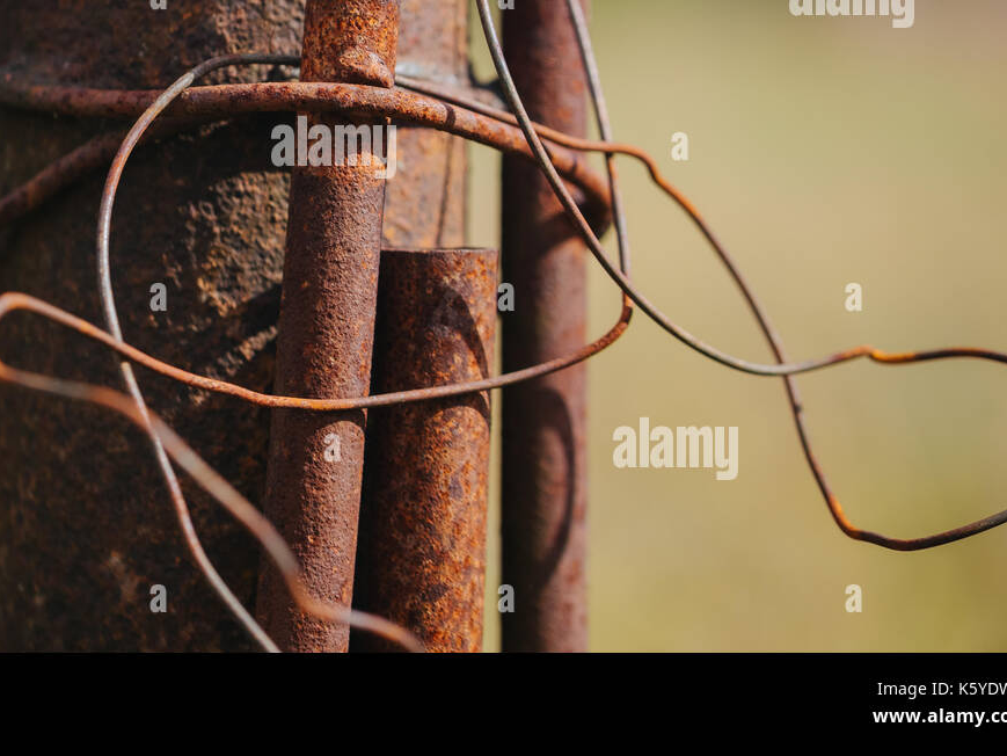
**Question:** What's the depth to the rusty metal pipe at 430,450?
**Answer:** 38.8 centimeters

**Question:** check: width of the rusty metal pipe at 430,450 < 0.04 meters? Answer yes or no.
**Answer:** Yes

